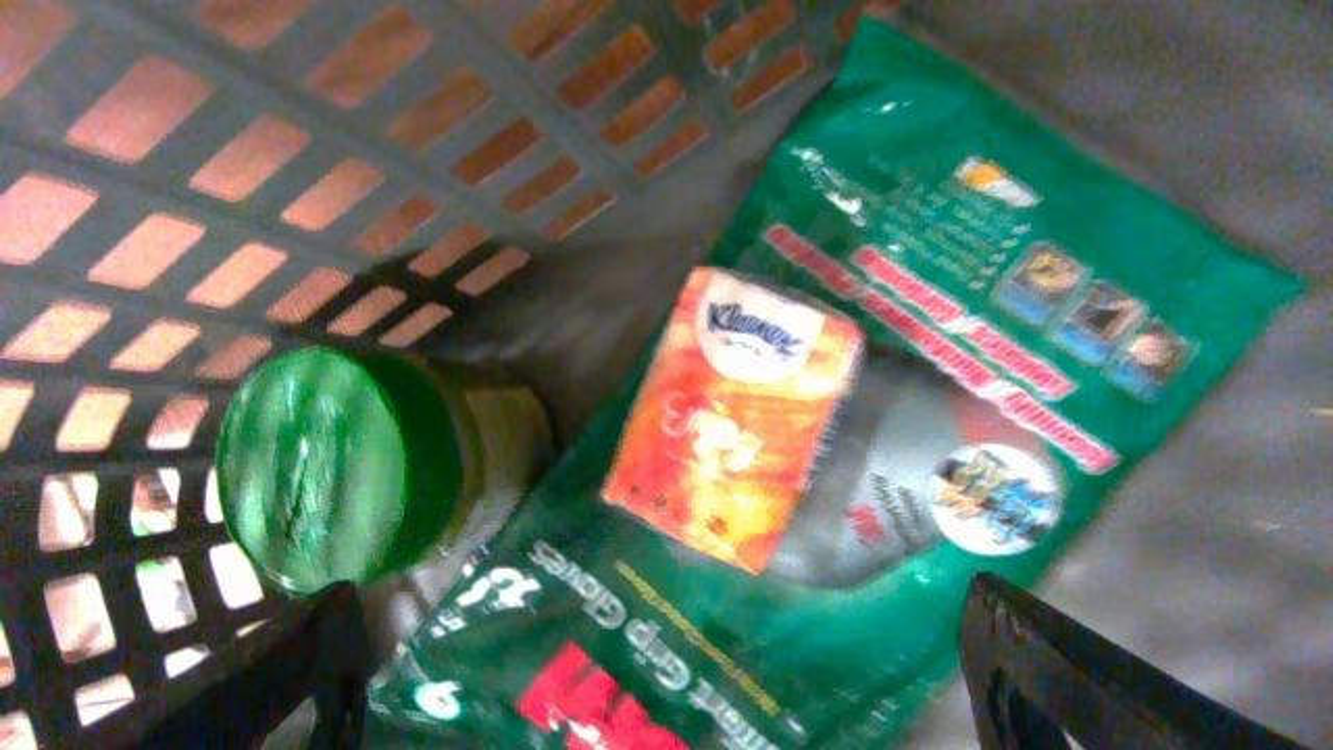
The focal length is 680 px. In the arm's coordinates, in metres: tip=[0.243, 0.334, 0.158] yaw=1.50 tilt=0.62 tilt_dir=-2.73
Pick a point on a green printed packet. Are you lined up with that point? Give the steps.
Green printed packet: pixel (1007, 263)
Where the gripper would land if it went straight down: (778, 525)
Offset right in the picture: about 0.063 m
Offset up in the picture: about 0.074 m
Picture right, in the arm's axes = (cos(yaw), sin(yaw)) = (cos(1.50), sin(1.50)) = (0.071, 0.997)
Picture up, in the arm's axes = (-sin(yaw), cos(yaw)) = (-0.997, 0.071)
Move = offset right * picture right + offset up * picture up = 0.063 * (0.071, 0.997) + 0.074 * (-0.997, 0.071) = (-0.069, 0.068) m
New position = tip + move = (0.243, 0.334) + (-0.069, 0.068) = (0.174, 0.402) m
Distance to move = sqrt((-0.069)^2 + 0.068^2) = 0.097 m
Lined up (within 0.02 m)? 0.097 >= 0.02, so no
